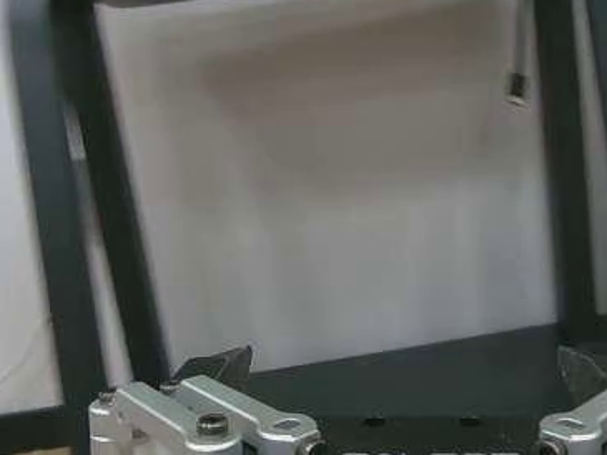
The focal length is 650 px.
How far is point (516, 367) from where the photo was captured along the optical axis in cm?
77.2

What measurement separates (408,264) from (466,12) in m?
0.34

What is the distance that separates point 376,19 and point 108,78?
33.0cm

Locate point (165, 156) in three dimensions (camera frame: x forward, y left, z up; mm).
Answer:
(866, 176, 91)

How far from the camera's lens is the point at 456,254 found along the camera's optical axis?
0.88m

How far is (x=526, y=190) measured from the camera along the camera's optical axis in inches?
33.63

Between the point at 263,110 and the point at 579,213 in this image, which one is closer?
the point at 579,213

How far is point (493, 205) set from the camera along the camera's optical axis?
0.86 meters

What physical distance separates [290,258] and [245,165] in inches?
5.43

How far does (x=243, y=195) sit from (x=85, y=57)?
263mm

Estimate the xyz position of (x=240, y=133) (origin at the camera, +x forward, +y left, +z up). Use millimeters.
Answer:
(854, 79, 121)

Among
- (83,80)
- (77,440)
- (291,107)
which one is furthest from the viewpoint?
(291,107)

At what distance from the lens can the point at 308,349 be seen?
0.91 m

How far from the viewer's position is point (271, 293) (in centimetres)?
89.8

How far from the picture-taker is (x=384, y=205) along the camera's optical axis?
86.7cm

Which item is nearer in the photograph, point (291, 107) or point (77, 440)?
point (77, 440)

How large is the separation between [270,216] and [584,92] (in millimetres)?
423

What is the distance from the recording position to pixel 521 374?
75.6 centimetres

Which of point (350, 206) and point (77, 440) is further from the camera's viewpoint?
point (350, 206)

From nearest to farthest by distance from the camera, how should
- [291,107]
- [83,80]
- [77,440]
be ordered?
[77,440] → [83,80] → [291,107]

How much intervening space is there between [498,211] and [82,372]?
548 millimetres

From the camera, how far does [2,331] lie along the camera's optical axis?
92.9 cm

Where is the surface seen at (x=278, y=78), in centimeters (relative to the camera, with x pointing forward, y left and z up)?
(83.6, 3.0, 18.9)
